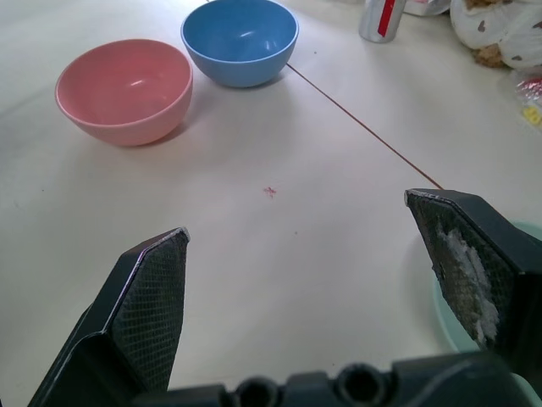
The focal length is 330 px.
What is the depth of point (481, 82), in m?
0.412
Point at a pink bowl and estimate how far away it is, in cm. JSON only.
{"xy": [124, 91], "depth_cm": 36.9}
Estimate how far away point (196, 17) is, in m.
0.384
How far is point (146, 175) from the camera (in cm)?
32.3
